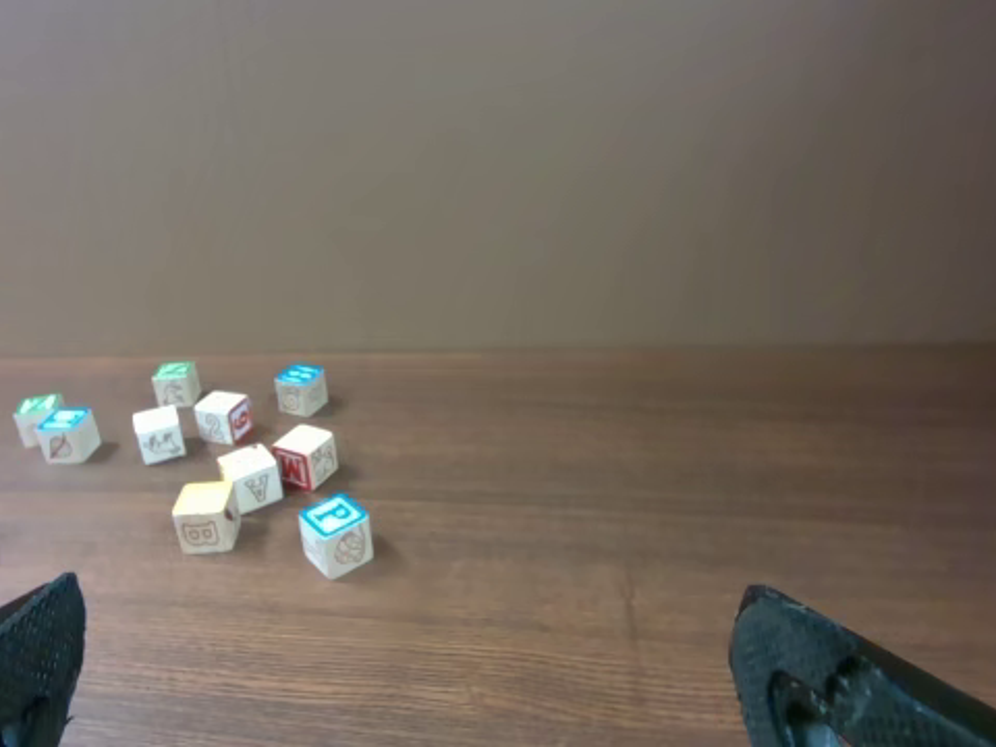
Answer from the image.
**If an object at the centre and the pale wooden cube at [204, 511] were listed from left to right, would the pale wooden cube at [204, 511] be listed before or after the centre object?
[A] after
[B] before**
B

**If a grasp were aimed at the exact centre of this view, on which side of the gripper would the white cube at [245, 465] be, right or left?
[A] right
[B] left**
B

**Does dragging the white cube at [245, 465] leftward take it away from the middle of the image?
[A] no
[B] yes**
B

